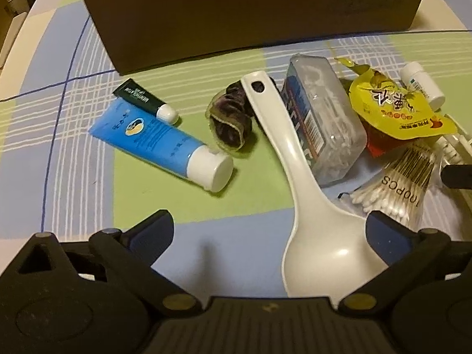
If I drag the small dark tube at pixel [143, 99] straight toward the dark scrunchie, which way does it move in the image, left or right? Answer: right
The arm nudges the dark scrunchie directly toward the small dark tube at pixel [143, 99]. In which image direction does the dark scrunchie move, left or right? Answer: left
